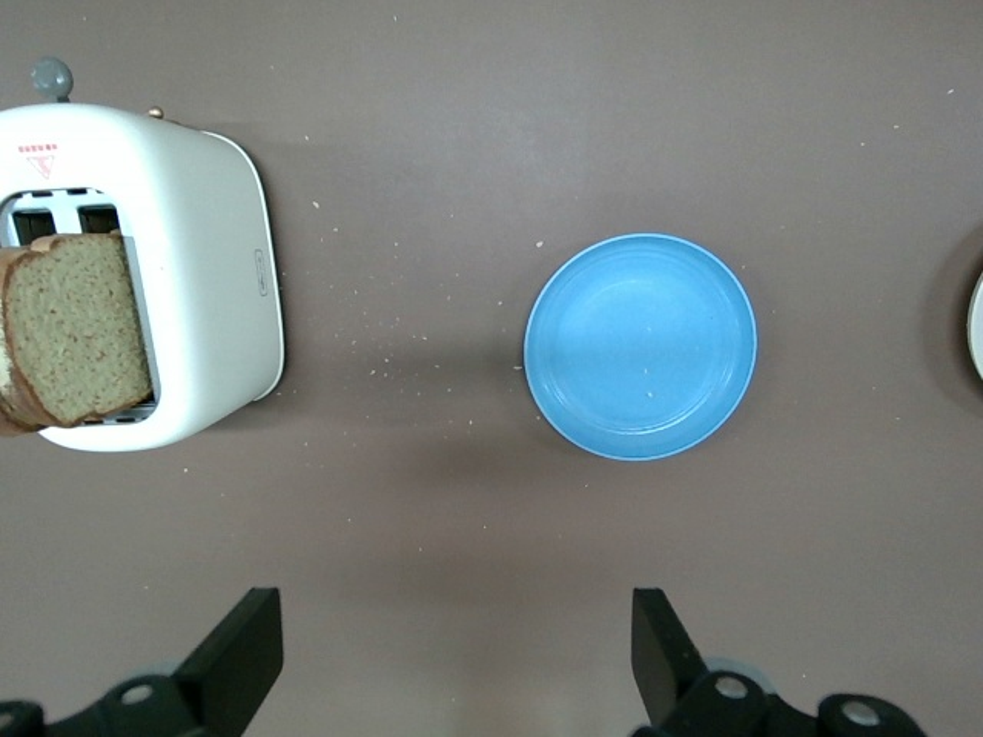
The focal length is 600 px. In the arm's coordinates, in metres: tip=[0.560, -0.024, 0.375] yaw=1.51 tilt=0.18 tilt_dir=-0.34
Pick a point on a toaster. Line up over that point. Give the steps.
Toaster: pixel (83, 168)
Spot straight below the gripper: (505, 335)
Offset right in the image: about -0.246 m
Offset up in the image: about 0.137 m
Image right, in the arm's axes = (cos(yaw), sin(yaw)) = (cos(1.51), sin(1.51)) = (0.061, 0.998)
Image up, in the arm's axes = (-sin(yaw), cos(yaw)) = (-0.998, 0.061)
Move = offset right * image right + offset up * image up = -0.246 * (0.061, 0.998) + 0.137 * (-0.998, 0.061) = (-0.152, -0.237) m
New position = tip + move = (0.560, -0.024) + (-0.152, -0.237) = (0.408, -0.261) m
Distance to move = sqrt((-0.152)^2 + (-0.237)^2) = 0.282 m
Lined up before moving (within 0.02 m)? 0.282 >= 0.02, so no
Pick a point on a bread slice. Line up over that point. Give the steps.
Bread slice: pixel (72, 356)
Spot straight below the gripper: (505, 335)
Offset right in the image: about -0.242 m
Offset up in the image: about 0.031 m (measured in the arm's xy plane; from this camera angle, the point appears below the landing spot)
Image right, in the arm's axes = (cos(yaw), sin(yaw)) = (cos(1.51), sin(1.51)) = (0.061, 0.998)
Image up, in the arm's axes = (-sin(yaw), cos(yaw)) = (-0.998, 0.061)
Move = offset right * image right + offset up * image up = -0.242 * (0.061, 0.998) + 0.031 * (-0.998, 0.061) = (-0.046, -0.240) m
New position = tip + move = (0.560, -0.024) + (-0.046, -0.240) = (0.514, -0.264) m
Distance to move = sqrt((-0.046)^2 + (-0.240)^2) = 0.244 m
Lined up before moving (within 0.02 m)? 0.244 >= 0.02, so no
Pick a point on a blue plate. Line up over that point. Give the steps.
Blue plate: pixel (639, 333)
Spot straight below the gripper: (505, 335)
Offset right in the image: about 0.118 m
Offset up in the image: about 0.001 m
Image right, in the arm's axes = (cos(yaw), sin(yaw)) = (cos(1.51), sin(1.51)) = (0.061, 0.998)
Image up, in the arm's axes = (-sin(yaw), cos(yaw)) = (-0.998, 0.061)
Move = offset right * image right + offset up * image up = 0.118 * (0.061, 0.998) + 0.001 * (-0.998, 0.061) = (0.006, 0.118) m
New position = tip + move = (0.560, -0.024) + (0.006, 0.118) = (0.566, 0.094) m
Distance to move = sqrt(0.006^2 + 0.118^2) = 0.118 m
Lined up before moving (within 0.02 m)? 0.118 >= 0.02, so no
